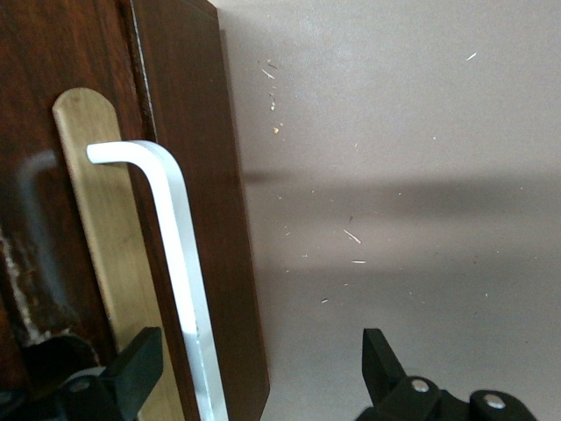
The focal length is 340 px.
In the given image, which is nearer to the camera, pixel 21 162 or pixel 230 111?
pixel 21 162

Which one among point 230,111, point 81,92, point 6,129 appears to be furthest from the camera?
point 230,111

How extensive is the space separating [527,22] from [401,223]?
152 mm

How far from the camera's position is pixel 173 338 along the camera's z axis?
0.173m

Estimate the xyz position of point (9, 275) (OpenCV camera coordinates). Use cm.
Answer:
(-8.3, 1.9, 10.2)

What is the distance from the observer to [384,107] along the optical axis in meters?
0.247

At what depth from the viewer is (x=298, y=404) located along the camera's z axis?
33.9 cm

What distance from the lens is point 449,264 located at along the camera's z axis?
0.267m

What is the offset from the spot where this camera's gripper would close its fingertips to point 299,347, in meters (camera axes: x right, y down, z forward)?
(0.025, 0.064, 0.156)

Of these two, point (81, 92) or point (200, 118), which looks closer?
point (81, 92)

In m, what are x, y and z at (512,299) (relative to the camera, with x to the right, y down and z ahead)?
(0.179, 0.067, 0.263)

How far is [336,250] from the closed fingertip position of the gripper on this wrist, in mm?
137

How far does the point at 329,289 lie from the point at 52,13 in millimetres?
255

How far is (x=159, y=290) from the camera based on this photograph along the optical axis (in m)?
0.167

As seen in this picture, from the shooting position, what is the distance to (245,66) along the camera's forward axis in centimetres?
26.2

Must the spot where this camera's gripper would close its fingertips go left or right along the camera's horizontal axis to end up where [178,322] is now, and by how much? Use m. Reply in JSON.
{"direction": "left", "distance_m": 0.044}

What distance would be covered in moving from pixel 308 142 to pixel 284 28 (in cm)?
8.4

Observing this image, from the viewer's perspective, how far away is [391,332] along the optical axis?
0.294 m

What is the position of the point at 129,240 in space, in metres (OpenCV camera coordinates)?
(-0.068, 0.012, 0.150)

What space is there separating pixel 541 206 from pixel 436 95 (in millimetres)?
110

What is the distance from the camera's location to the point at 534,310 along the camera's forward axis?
261 millimetres

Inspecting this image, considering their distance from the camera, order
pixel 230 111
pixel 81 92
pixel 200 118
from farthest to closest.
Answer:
pixel 230 111 → pixel 200 118 → pixel 81 92

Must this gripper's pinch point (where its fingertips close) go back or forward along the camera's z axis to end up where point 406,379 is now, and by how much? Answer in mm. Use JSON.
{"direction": "back", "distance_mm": 55}

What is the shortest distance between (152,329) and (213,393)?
0.042 m

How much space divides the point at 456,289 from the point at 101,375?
0.254 m

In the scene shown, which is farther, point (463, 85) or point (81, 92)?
point (463, 85)

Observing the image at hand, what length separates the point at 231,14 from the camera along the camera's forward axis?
0.254m
